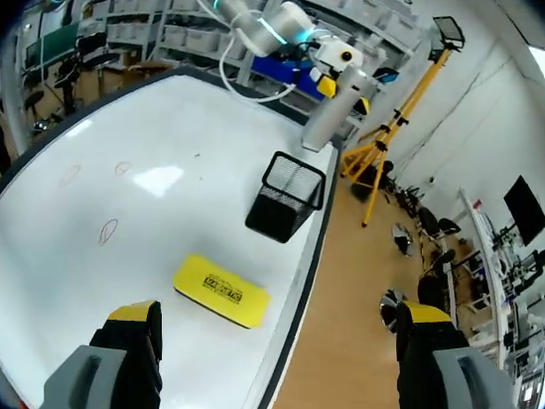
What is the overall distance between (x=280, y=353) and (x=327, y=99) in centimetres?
39.5

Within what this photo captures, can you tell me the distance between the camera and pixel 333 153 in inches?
21.91

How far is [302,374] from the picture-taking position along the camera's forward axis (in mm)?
797

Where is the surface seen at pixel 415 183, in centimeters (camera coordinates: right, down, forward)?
(182.7, -29.8, 222.7)

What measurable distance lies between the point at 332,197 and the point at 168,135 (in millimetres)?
366

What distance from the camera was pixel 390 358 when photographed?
37.82 inches

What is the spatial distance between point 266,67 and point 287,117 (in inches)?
50.86

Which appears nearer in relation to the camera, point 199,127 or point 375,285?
point 199,127

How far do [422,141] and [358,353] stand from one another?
2246 mm

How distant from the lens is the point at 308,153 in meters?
0.502

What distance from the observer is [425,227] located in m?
1.437

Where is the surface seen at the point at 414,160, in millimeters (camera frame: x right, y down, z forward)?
(1696, -556, 2059)

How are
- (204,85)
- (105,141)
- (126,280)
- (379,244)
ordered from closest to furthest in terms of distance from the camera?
1. (126,280)
2. (105,141)
3. (204,85)
4. (379,244)

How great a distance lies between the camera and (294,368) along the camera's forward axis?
2.657ft

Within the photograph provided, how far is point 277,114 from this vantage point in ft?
1.904

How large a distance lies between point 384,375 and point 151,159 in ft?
5.306

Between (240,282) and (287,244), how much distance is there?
111 millimetres

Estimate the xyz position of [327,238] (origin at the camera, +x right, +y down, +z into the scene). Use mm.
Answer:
(380, 237, 1411)

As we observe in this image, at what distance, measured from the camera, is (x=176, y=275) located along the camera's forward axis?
0.204 meters

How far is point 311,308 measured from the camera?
105.7cm

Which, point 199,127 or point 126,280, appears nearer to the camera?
point 126,280

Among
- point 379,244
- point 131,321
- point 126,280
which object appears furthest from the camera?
point 379,244
